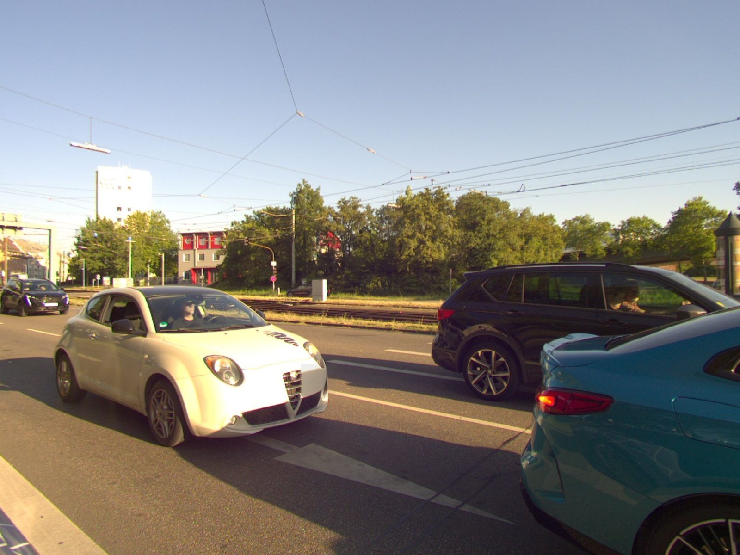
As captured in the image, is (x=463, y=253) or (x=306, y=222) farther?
(x=306, y=222)

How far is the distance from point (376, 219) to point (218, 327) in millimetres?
55491

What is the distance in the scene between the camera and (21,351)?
9.87 metres

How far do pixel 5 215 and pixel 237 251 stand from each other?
110ft

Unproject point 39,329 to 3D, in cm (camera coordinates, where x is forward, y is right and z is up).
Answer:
(1485, -1100, -168)

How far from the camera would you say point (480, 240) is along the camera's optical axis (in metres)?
48.5

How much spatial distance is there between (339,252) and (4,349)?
46.3 m

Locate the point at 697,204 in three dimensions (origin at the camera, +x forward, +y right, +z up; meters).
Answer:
(75.03, 51.42, 11.11)

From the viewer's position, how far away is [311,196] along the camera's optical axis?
6114 centimetres

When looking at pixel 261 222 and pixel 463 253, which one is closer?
pixel 463 253

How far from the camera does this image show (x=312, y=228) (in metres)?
62.2

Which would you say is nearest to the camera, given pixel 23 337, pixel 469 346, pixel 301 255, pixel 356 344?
pixel 469 346

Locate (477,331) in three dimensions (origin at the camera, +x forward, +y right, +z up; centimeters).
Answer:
(576, 132, -64)

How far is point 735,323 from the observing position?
1962mm

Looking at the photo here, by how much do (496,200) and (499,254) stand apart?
5.38m

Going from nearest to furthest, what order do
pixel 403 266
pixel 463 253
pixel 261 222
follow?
1. pixel 403 266
2. pixel 463 253
3. pixel 261 222

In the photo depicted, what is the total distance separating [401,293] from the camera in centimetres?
4842

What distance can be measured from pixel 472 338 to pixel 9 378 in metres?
7.19

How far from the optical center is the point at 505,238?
49370 mm

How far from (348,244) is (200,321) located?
50.8m

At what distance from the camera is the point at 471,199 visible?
4898 centimetres

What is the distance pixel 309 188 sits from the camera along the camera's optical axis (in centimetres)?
6131

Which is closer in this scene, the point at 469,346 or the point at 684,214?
the point at 469,346
